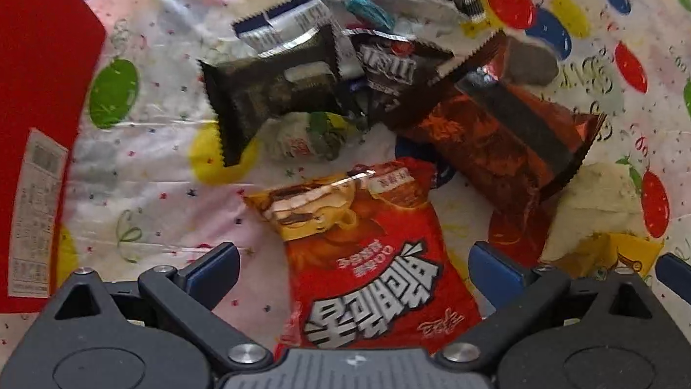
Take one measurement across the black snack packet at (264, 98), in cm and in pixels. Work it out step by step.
Actual span ≈ 6.4 cm
Opposite edges: (216, 113), (339, 77)
Apparent span = sqrt((339 - 216)^2 + (113 - 77)^2) = 128 px
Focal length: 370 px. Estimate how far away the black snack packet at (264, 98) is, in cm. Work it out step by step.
Distance = focal length * actual span / apparent span = 370 * 6.4 / 128 = 18.5 cm
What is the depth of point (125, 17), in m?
0.223
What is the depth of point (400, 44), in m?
0.178
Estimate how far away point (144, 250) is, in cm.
17.6
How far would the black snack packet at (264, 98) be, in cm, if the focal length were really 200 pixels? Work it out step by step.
Distance = focal length * actual span / apparent span = 200 * 6.4 / 128 = 10.0 cm
